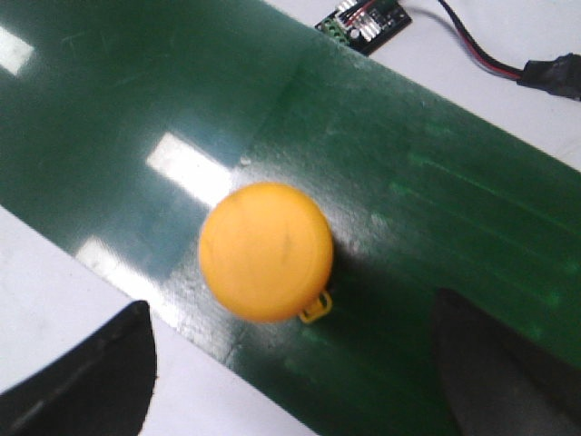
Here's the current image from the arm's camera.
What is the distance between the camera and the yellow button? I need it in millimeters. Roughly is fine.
128 millimetres.
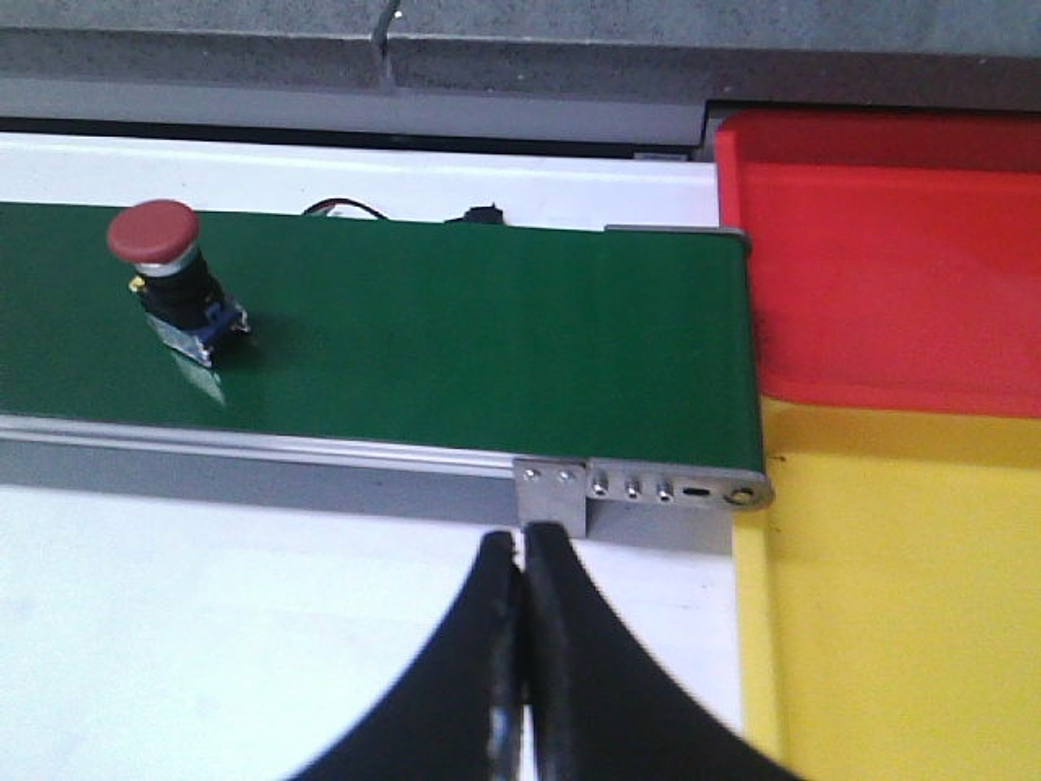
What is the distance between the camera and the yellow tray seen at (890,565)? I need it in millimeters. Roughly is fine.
382 millimetres.
